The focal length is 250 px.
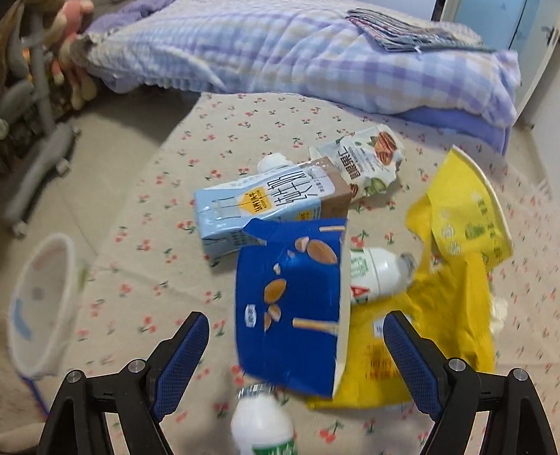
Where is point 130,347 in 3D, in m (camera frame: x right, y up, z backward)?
(-0.120, -0.091, -0.154)

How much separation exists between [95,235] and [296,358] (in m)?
0.715

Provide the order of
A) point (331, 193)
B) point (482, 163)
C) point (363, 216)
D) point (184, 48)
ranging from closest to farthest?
point (331, 193) → point (363, 216) → point (482, 163) → point (184, 48)

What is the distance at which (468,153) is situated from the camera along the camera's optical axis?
10.86 inches

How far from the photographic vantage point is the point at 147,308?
17.3cm

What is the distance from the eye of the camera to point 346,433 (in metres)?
0.122

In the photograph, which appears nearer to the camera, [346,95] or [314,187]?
[314,187]

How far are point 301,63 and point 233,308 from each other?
36.3 centimetres

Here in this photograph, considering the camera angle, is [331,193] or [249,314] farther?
[331,193]

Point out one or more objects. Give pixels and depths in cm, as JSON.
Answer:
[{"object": "snack wrapper", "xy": [360, 160], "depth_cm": 22.8}, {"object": "blue snack box", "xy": [291, 311], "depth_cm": 13.4}, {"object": "light-blue milk carton", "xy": [263, 209], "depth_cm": 18.0}, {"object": "white bottle", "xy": [269, 436], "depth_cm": 9.9}, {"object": "checked quilt", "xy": [295, 51], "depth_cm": 34.1}]

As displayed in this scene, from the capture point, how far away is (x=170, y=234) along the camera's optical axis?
0.211 m

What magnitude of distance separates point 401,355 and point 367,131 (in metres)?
0.223

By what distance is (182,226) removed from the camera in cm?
21.5

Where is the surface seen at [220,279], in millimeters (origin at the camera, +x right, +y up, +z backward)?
(-46, -39, -186)

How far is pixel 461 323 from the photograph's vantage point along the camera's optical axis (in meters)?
0.089

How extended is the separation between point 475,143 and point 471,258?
29.1 centimetres

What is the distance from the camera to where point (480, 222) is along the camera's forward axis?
0.160 meters

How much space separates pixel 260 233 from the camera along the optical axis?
15.5 cm
